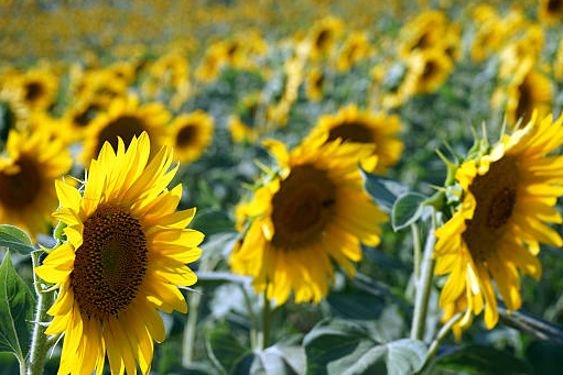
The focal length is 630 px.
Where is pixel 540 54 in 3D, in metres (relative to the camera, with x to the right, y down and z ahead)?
(1.60, -0.82, 3.93)

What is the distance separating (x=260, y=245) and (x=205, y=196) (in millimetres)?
621

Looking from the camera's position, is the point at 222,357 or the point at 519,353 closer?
the point at 222,357

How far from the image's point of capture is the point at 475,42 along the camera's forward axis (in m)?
5.11

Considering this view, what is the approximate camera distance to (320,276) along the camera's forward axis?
1.59m

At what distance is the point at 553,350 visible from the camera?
1.87 metres

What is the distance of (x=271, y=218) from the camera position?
1522 millimetres

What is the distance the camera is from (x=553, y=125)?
1252 mm

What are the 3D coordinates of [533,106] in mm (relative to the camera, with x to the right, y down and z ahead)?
(1111, -359, 2800)

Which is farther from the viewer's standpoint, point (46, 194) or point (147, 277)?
point (46, 194)

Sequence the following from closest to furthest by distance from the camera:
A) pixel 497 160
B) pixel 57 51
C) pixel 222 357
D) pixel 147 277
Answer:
pixel 147 277 → pixel 497 160 → pixel 222 357 → pixel 57 51

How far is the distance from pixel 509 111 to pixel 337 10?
9.92 metres

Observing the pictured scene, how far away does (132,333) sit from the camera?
100 cm

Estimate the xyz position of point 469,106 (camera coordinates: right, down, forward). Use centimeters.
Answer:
(108, -47, 365)

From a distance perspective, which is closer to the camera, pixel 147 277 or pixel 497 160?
pixel 147 277

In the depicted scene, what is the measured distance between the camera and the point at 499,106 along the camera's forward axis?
9.33 feet

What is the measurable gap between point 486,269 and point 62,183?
2.87 feet

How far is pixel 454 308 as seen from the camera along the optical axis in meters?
1.51

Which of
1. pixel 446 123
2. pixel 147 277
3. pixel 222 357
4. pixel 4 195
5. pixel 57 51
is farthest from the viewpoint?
pixel 57 51

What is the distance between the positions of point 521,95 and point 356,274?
5.17ft

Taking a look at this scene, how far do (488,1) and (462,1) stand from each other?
0.58m

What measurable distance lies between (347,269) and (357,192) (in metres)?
0.22

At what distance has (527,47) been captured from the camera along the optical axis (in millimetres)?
3628
